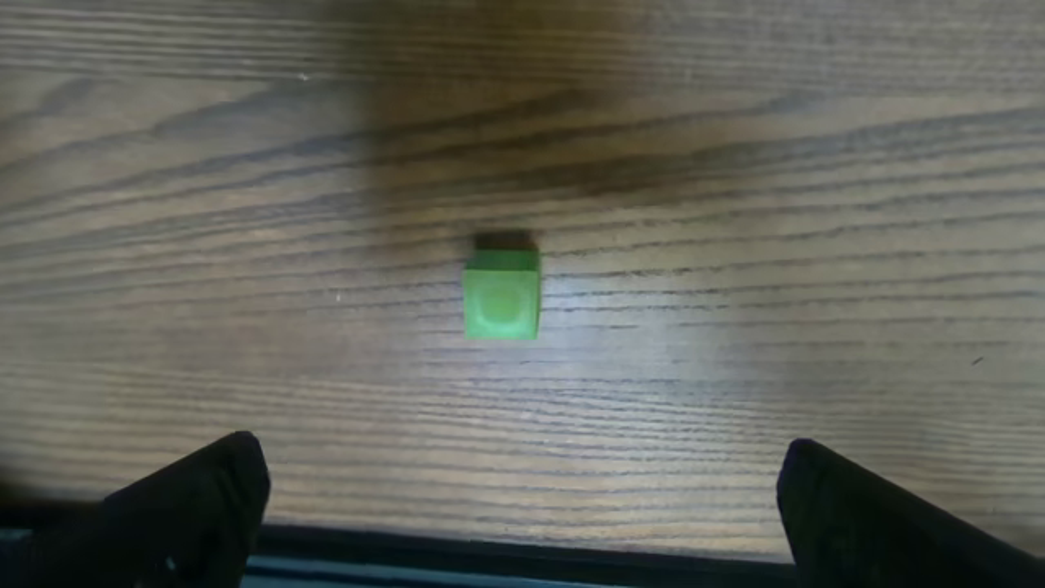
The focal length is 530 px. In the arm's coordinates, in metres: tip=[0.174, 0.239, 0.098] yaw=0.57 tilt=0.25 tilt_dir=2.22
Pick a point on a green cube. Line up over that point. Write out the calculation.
Green cube: at (502, 271)
Spot straight below the gripper: (552, 271)
Gap right in the picture ≈ -0.015 m
Gap up in the picture ≈ 0.007 m
Picture right, in the arm's axes = (cos(yaw), sin(yaw)) = (cos(0.57), sin(0.57)) = (0.842, 0.540)
Picture up, in the arm's axes = (-sin(yaw), cos(yaw)) = (-0.540, 0.842)
Move = gap right × picture right + gap up × picture up = -0.015 × (0.842, 0.540) + 0.007 × (-0.540, 0.842) = (-0.016, -0.002) m
Goal = tip + move = (0.174, 0.239) + (-0.016, -0.002) = (0.158, 0.237) m
Distance to move = √((-0.016)² + (-0.002)²) = 0.016 m
Lined up before the move (within 0.02 m)? 0.016 < 0.02, so yes
